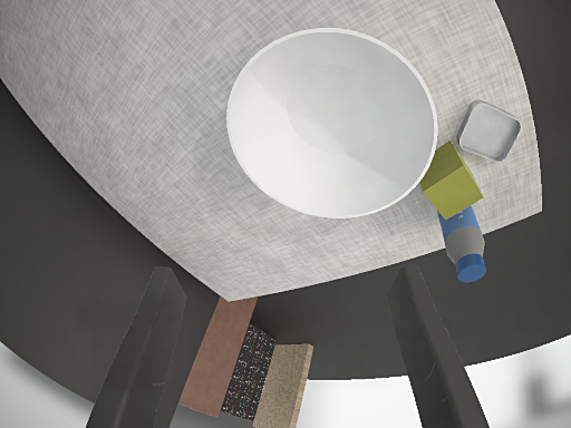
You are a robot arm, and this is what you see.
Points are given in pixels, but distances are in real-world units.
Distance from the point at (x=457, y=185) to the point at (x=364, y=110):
115 mm
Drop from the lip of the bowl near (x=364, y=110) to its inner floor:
59 mm
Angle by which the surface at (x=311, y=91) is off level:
0 deg
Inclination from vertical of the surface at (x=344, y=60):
51 deg
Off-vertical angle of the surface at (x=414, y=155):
22 deg
